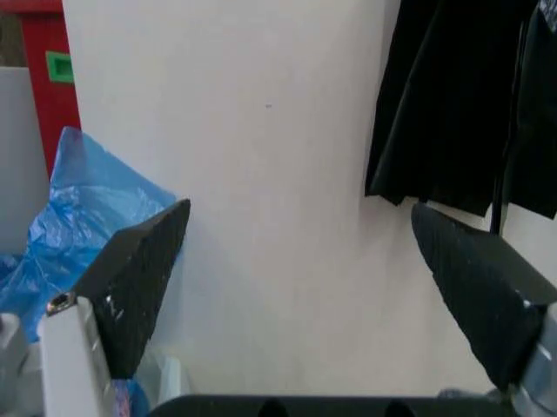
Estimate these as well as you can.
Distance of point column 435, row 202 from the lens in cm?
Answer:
46.3 cm
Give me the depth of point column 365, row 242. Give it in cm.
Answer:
48.2 cm
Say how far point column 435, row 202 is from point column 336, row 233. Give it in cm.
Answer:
16.7 cm
